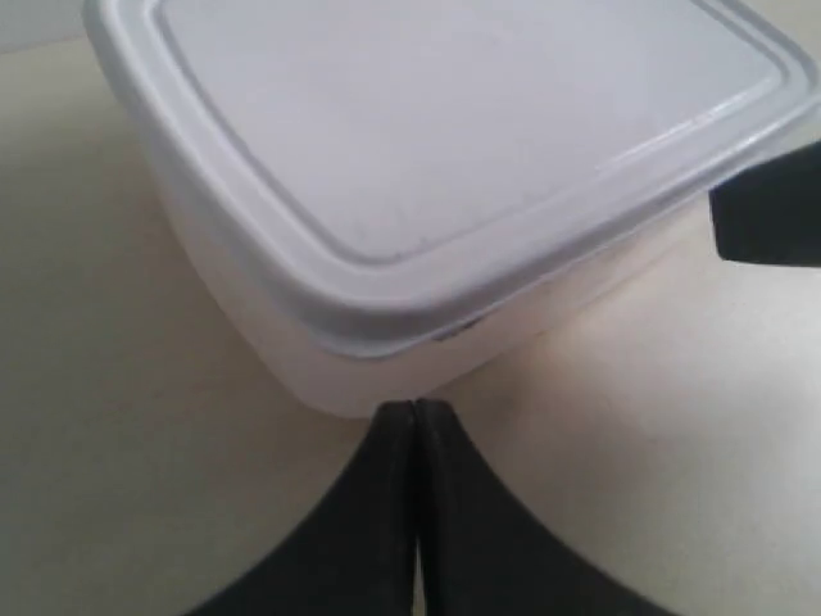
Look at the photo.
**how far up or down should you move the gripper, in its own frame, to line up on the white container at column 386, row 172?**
up 4.6 centimeters

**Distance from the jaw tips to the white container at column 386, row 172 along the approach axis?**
3.2 centimeters

